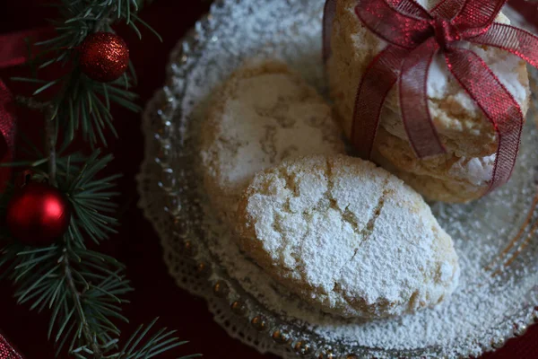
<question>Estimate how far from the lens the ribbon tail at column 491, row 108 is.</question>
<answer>About 0.240 m from the camera.</answer>
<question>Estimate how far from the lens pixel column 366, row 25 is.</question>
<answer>About 0.248 m from the camera.</answer>
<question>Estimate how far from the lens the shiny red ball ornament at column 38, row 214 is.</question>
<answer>About 0.245 m from the camera.</answer>
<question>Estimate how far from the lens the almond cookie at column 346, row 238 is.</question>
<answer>About 0.256 m from the camera.</answer>
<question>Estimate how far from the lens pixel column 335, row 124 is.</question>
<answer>About 0.281 m from the camera.</answer>
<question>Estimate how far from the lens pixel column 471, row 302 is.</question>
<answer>About 0.275 m from the camera.</answer>
